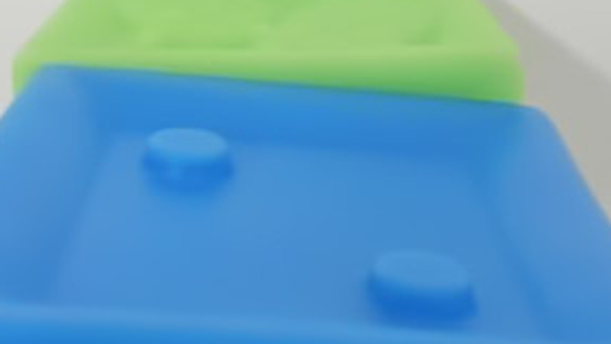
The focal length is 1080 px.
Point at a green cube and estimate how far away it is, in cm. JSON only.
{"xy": [377, 24], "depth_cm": 12.3}
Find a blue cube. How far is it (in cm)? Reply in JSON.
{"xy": [216, 334], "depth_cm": 7.0}
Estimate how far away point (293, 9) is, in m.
0.133
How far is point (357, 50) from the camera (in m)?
0.112
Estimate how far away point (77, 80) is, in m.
0.108
